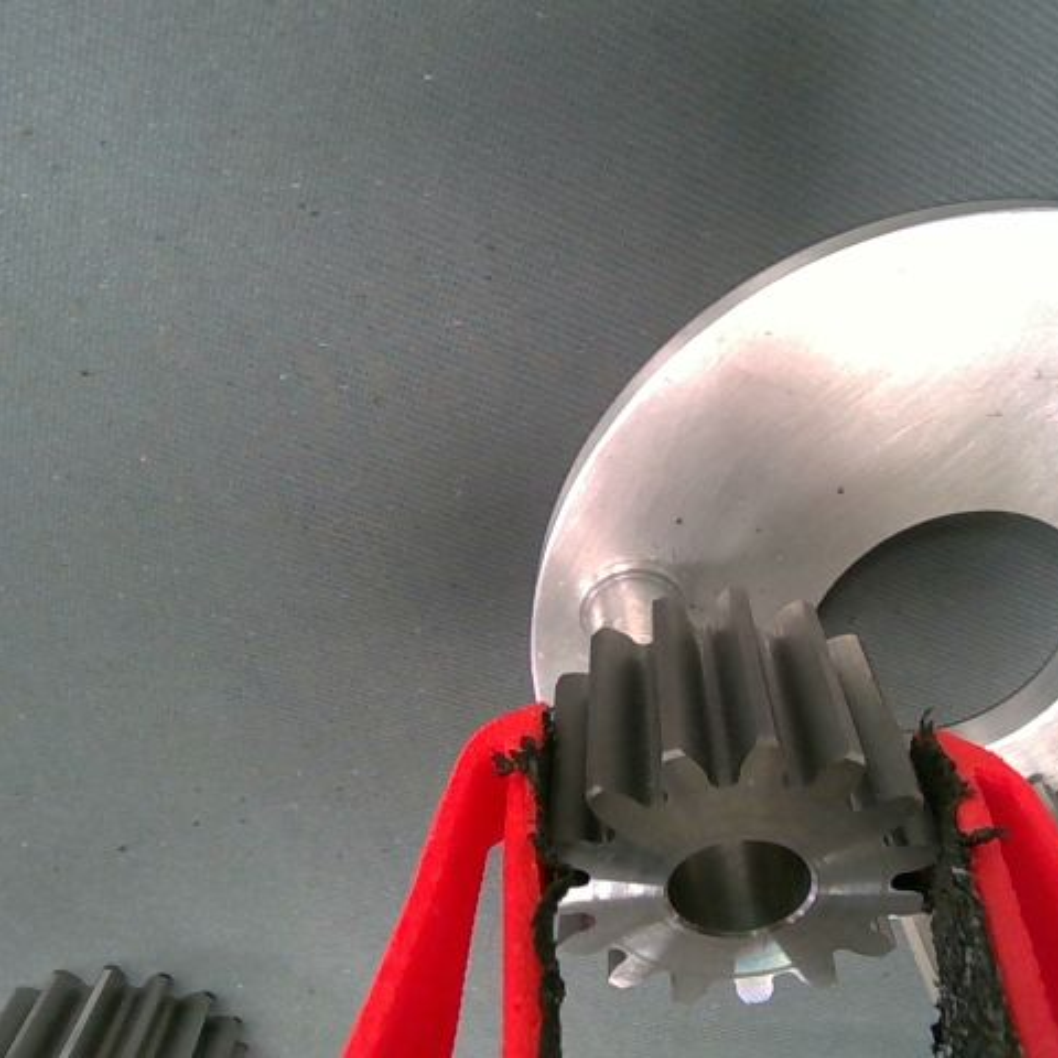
I want to know how far the gear at pixel (737, 810) is from the round plate at pixel (913, 373). I need it in cm. Format: JSON Answer: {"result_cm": 6.8}
depth check: the gear at pixel (737, 810) vs the round plate at pixel (913, 373), which is farther
Format: JSON Answer: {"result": "round plate"}
Across, is the gear at pixel (737, 810) bigger than 6.5 cm? Format: JSON Answer: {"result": false}
